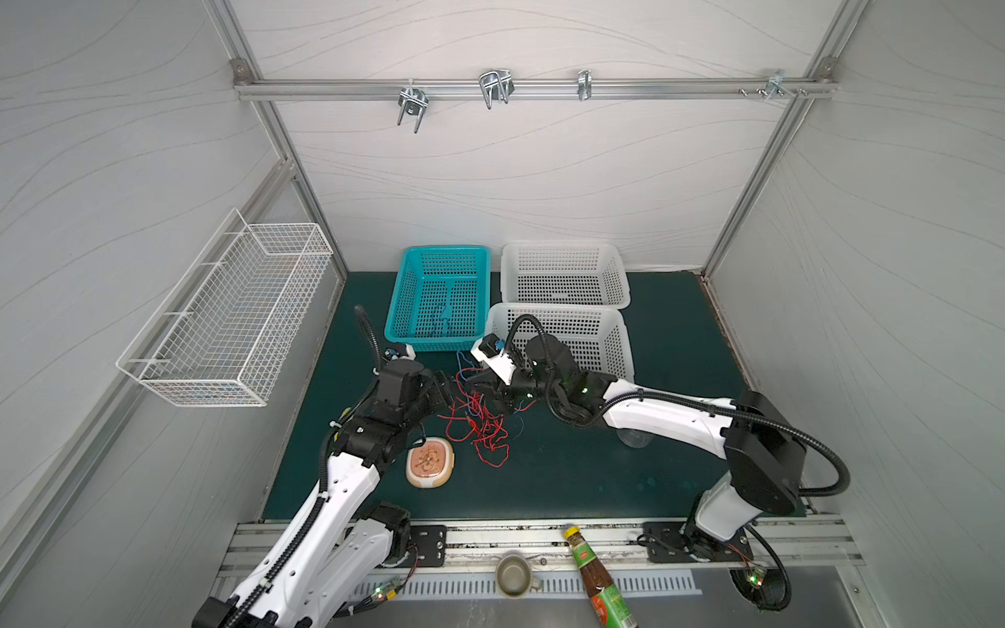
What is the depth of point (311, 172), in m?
1.009
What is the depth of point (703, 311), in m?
1.169
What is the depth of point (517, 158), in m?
0.951
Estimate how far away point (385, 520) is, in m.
0.643
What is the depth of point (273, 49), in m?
0.787
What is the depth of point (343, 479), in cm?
49.3
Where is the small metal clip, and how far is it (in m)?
(584, 87), 0.803 m
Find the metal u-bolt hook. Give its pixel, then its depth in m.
(414, 100), 0.832 m
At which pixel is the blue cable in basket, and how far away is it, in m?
(453, 313), 1.134 m
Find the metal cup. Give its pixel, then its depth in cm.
(515, 579), 71.2 cm
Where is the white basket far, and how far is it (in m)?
(587, 274), 1.233 m
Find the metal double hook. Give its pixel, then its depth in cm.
(496, 85), 77.9 cm
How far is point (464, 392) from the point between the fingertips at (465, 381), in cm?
8.0
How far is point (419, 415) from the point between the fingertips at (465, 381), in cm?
12.8
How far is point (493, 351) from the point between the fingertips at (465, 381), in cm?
13.5
